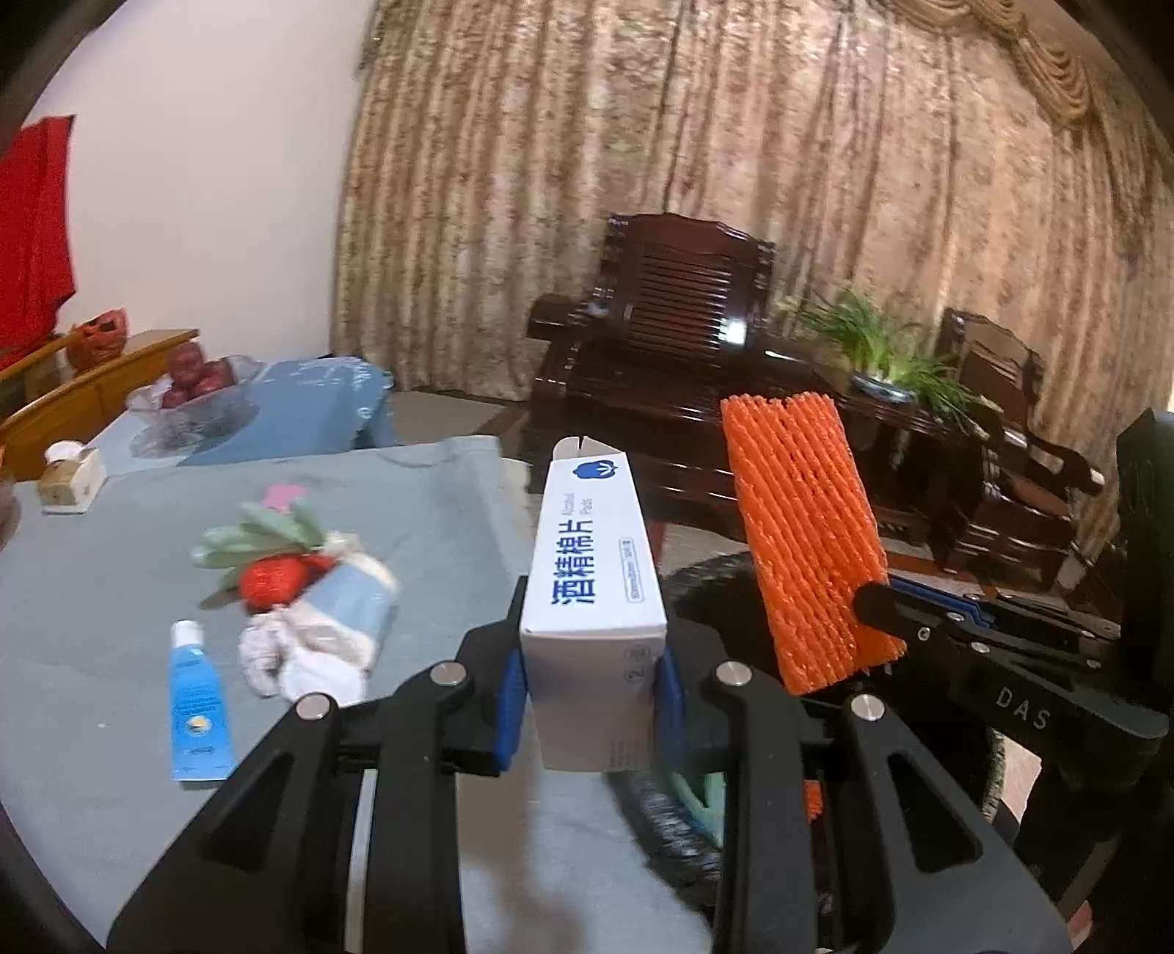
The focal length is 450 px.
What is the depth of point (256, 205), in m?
1.331
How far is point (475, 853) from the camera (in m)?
0.169
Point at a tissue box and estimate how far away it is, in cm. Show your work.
Location: (593, 610)
Opposite edges: (525, 598), (664, 615)
Apparent size = √((664 − 525)² + (615 − 598)²) = 140 px
Actual size ≈ 3.1 cm
Distance = focal length × actual size ÷ apparent size = 450 × 3.1 ÷ 140 = 10.0 cm
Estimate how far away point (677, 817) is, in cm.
17.9
